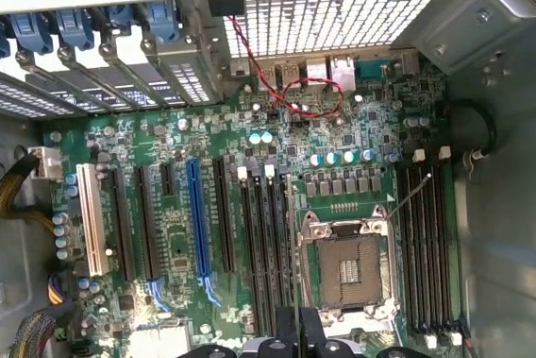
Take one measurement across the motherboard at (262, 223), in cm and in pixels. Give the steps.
Real size ≈ 32.1 cm
Edges: (56, 238), (453, 211)
Size in pixels = √((453 - 56)² + (238 - 211)²) = 398 px
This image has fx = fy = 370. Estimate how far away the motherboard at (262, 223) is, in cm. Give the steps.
Distance = focal length · real size / size in pixels = 370 · 32.1 / 398 = 29.8 cm
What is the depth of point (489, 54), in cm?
21.1
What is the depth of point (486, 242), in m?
0.271
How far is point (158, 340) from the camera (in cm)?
30.3
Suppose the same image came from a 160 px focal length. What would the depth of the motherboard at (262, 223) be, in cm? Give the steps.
Distance = focal length · real size / size in pixels = 160 · 32.1 / 398 = 12.9 cm
